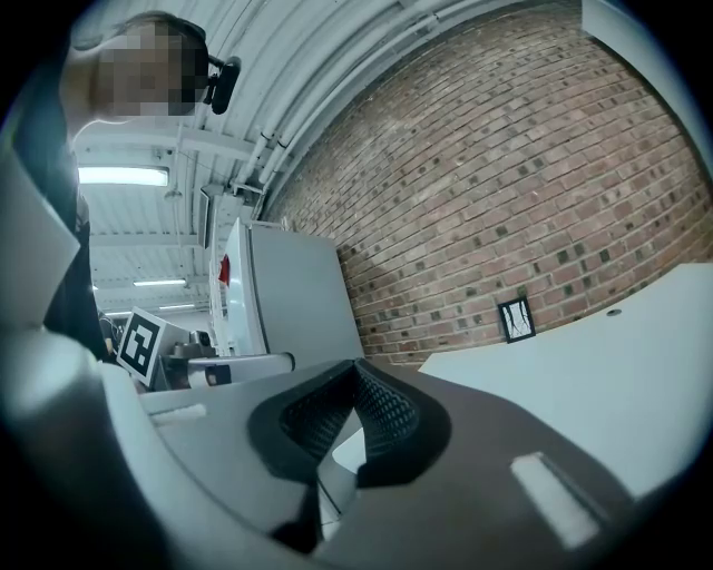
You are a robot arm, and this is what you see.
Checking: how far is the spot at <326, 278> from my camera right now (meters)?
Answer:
0.887 meters
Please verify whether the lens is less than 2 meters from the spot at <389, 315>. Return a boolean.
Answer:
true
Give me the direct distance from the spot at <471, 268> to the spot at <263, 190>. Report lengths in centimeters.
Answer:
197.7 centimeters
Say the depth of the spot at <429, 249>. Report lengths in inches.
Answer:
28.0 inches
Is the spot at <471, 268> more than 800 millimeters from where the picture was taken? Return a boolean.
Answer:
false
